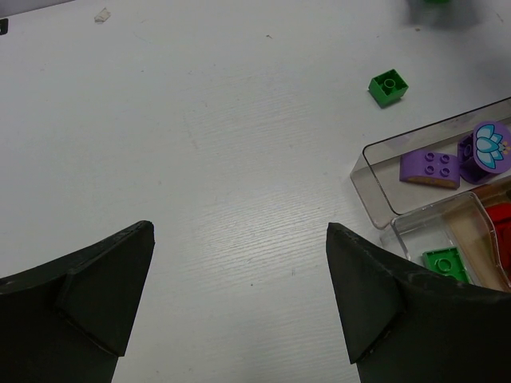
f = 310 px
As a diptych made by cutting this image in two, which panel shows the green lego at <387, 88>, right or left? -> Right.
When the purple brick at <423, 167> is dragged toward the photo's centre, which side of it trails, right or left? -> Right.
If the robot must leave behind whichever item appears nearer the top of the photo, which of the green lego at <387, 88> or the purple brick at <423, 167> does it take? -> The purple brick.
